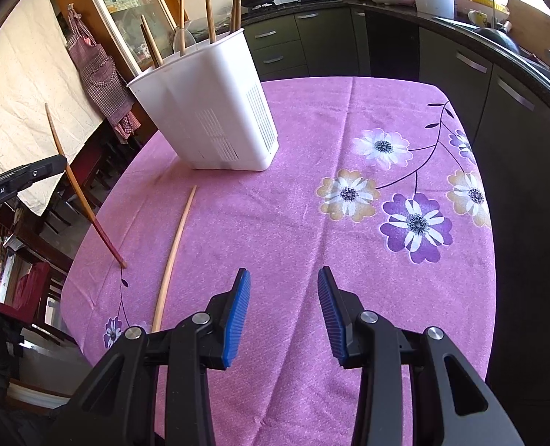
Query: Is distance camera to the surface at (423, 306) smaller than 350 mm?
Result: yes
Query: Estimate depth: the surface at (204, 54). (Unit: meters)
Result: 0.138 m
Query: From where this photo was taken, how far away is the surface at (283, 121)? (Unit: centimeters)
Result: 31.0 cm
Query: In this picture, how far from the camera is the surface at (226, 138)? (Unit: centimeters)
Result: 22.7 cm
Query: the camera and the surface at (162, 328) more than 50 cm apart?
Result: no
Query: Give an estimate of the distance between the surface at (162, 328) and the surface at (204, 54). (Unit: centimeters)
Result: 25.0 cm
